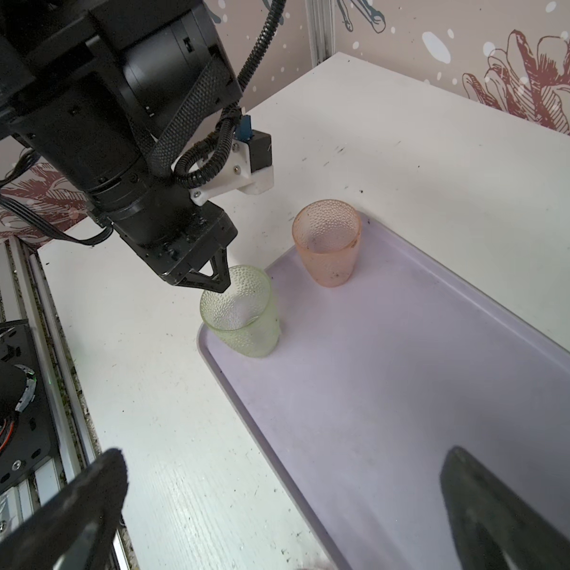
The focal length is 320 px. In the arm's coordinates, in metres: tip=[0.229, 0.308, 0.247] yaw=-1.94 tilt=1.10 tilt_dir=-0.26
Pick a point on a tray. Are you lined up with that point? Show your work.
Tray: at (447, 394)
Where the gripper would land if lowered straight down: (335, 502)
Error right in the picture ~ 0.114 m
Error up in the picture ~ 0.079 m
Picture right, in the arm's axes = (cos(yaw), sin(yaw)) = (cos(-1.94), sin(-1.94)) = (-0.361, -0.933)
Picture up, in the arm's axes = (-sin(yaw), cos(yaw)) = (0.933, -0.361)
Move = error right * picture right + error up * picture up = 0.114 * (-0.361, -0.933) + 0.079 * (0.933, -0.361) = (0.033, -0.135) m
New position = tip + move = (0.229, 0.308) + (0.033, -0.135) = (0.262, 0.173) m
Length of the move = sqrt(0.033**2 + (-0.135)**2) = 0.139 m
Lined up (within 0.02 m)? 0.139 >= 0.02, so no
